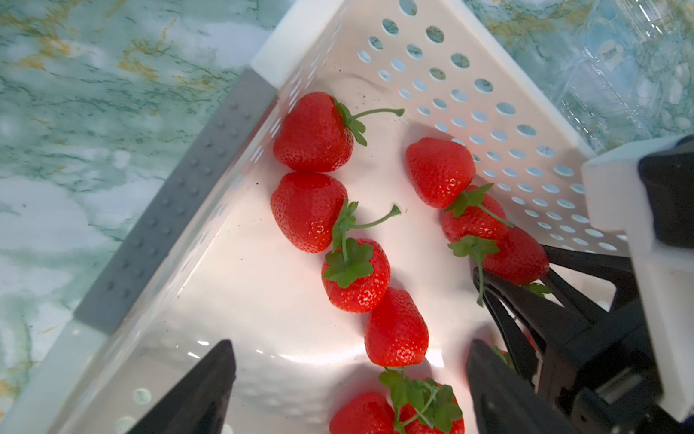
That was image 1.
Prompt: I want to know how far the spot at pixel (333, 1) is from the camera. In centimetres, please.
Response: roughly 8.8 centimetres

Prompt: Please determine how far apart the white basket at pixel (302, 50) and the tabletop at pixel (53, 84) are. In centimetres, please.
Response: roughly 13.6 centimetres

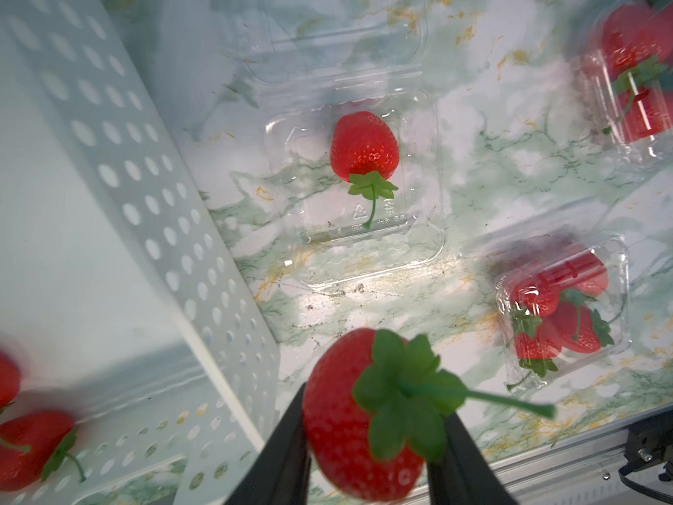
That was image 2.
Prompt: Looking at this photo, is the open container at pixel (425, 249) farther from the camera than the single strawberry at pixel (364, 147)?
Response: yes

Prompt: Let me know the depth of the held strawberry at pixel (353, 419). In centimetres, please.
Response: roughly 6.7 centimetres

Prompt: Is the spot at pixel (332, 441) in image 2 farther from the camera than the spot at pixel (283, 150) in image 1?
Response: no

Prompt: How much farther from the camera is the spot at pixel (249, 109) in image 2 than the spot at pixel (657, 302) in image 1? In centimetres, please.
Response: 7.0 centimetres

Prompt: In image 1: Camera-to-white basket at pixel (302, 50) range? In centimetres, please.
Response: roughly 8.7 centimetres

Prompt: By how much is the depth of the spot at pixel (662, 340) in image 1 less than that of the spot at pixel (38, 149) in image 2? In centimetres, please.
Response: 6.6 centimetres

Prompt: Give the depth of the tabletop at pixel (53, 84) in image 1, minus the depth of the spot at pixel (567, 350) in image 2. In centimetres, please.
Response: -7.4 centimetres

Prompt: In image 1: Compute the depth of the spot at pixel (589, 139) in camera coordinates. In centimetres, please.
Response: roughly 24.1 centimetres

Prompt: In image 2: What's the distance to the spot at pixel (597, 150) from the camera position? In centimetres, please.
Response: roughly 19.3 centimetres

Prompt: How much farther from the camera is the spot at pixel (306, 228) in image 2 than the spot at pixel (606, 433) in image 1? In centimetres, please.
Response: 9.0 centimetres

